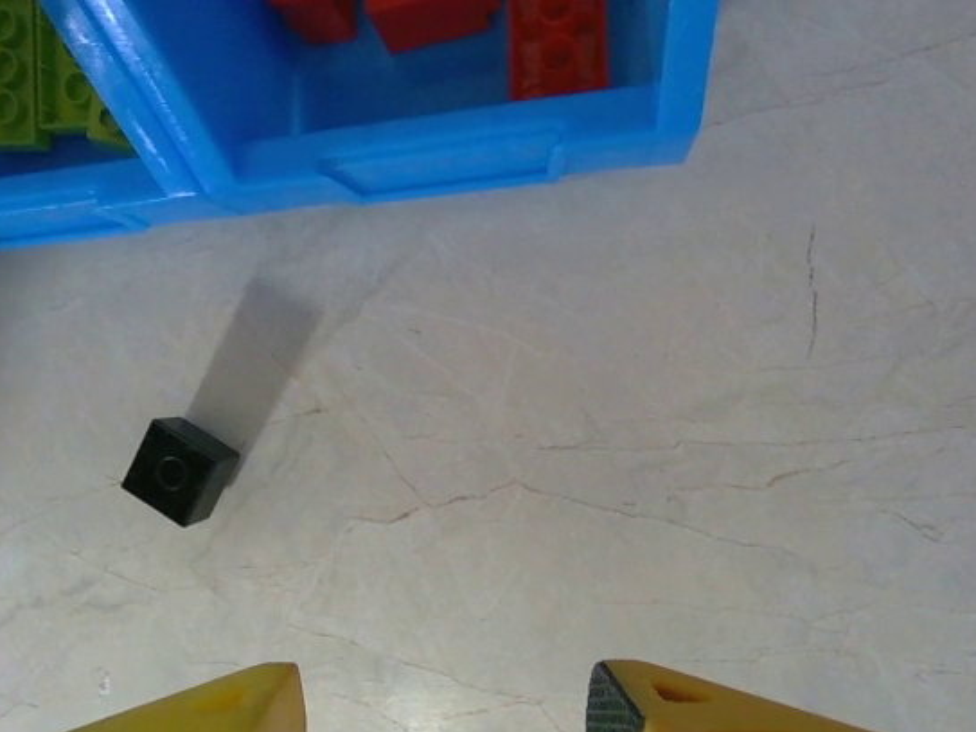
Nudging the small black squarish plastic brick seen at column 182, row 468 sideways with fingers on its left side in the camera's view: away from the gripper or toward the gripper?
Answer: toward the gripper
If I draw an arrow from the small black squarish plastic brick seen at column 182, row 468 to the gripper, does it point left or right?
Answer: right
